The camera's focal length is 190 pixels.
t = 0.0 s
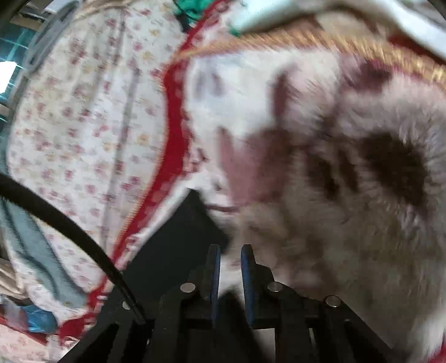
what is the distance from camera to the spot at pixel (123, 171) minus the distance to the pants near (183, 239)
Just about 17.8 cm.
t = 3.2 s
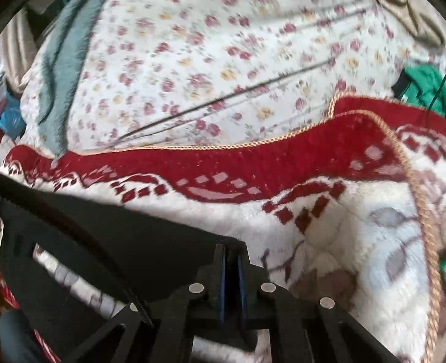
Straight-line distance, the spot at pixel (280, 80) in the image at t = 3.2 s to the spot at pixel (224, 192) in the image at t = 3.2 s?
It's about 20.5 cm.
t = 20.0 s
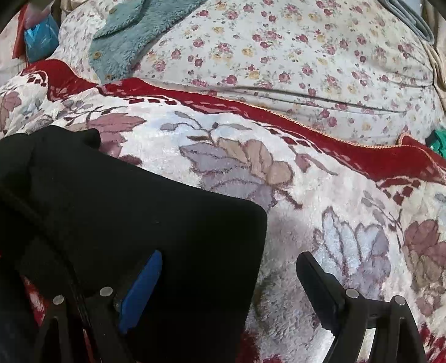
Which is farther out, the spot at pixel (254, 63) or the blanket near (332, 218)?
I think the spot at pixel (254, 63).
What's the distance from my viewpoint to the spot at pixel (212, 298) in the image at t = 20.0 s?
That's 9.4 cm.
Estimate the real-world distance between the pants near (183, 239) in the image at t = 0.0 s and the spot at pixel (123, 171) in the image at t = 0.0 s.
Around 26.8 cm.
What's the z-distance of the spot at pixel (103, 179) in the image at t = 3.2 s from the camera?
It's 31.5 cm away.
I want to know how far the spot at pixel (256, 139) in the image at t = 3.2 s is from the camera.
Roughly 32.7 cm.
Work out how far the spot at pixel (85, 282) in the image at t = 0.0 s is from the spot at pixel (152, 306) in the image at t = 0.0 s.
Approximately 65.7 cm.
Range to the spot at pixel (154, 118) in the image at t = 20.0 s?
Approximately 24.5 cm.
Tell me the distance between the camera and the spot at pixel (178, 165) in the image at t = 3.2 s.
Estimated at 33.0 cm.
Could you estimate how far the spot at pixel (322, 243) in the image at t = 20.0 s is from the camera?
The depth is 14.6 cm.
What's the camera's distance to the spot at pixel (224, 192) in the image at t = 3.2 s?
I'd estimate 27.0 cm.
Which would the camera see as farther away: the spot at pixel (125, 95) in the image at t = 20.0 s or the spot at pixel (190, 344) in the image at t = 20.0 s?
It's the spot at pixel (125, 95) in the image at t = 20.0 s.
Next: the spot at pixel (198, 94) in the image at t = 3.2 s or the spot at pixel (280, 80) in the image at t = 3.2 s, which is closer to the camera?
Looks like the spot at pixel (280, 80) in the image at t = 3.2 s.
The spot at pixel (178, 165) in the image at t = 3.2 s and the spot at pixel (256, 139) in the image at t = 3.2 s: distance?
Somewhere around 14.5 cm.
